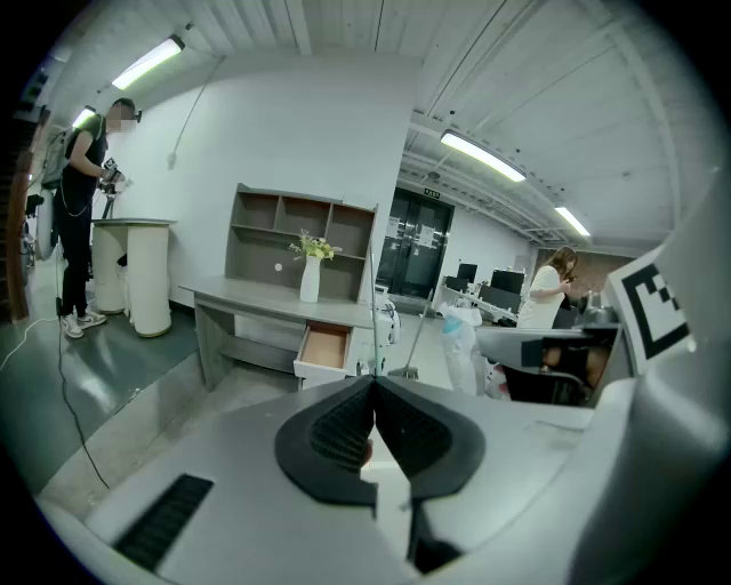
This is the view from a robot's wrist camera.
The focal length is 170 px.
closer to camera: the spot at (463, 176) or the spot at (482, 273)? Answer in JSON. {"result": "spot at (463, 176)"}
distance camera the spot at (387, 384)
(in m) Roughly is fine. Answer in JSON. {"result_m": 0.10}
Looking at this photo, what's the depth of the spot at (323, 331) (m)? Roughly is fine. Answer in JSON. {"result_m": 0.80}
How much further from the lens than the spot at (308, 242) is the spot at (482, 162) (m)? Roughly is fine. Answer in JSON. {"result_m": 1.25}
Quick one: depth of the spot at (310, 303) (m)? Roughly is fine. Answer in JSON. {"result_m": 0.85}
